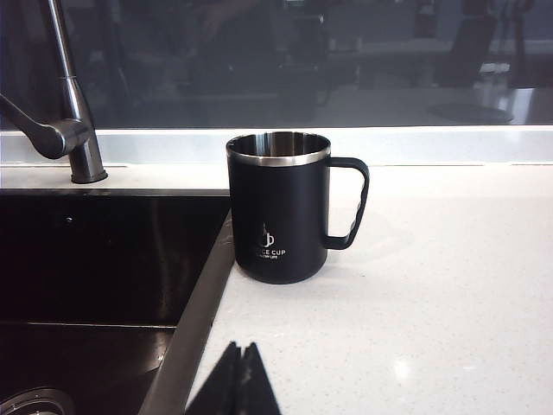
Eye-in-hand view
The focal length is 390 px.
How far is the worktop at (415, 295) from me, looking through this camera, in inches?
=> approximately 12.1 inches
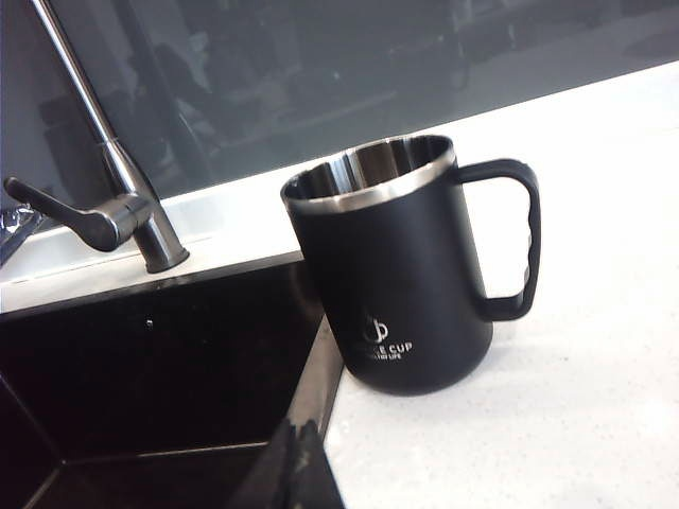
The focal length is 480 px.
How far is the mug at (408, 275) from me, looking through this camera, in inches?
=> approximately 8.1 inches
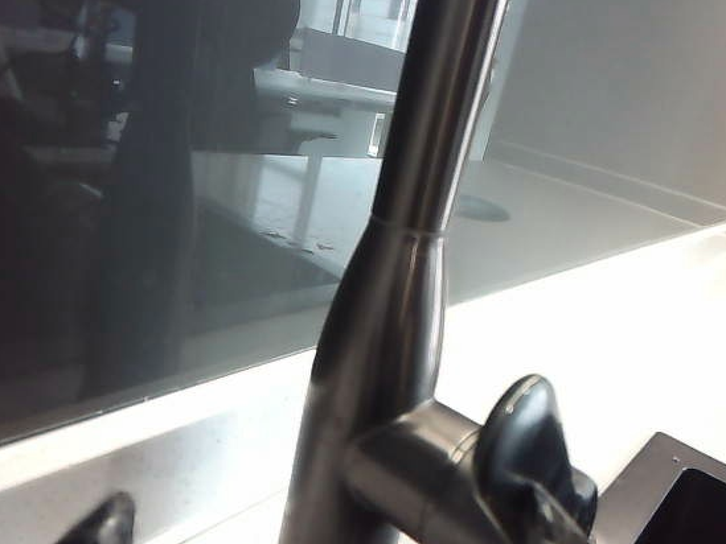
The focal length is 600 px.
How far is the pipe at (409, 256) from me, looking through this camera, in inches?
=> approximately 6.8 inches
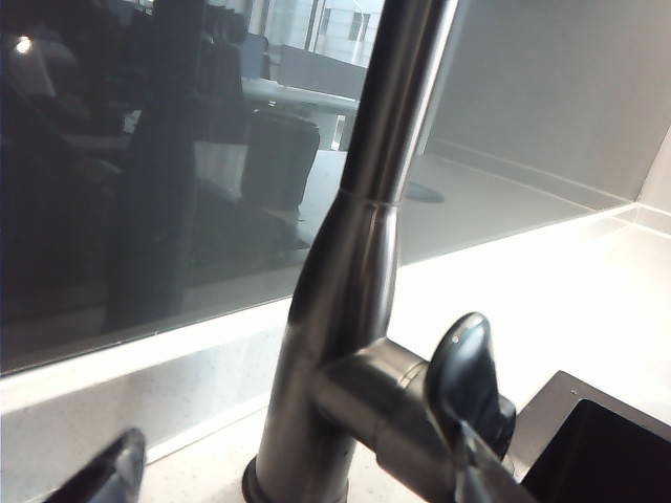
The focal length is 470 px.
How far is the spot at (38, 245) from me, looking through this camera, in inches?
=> approximately 6.8 inches
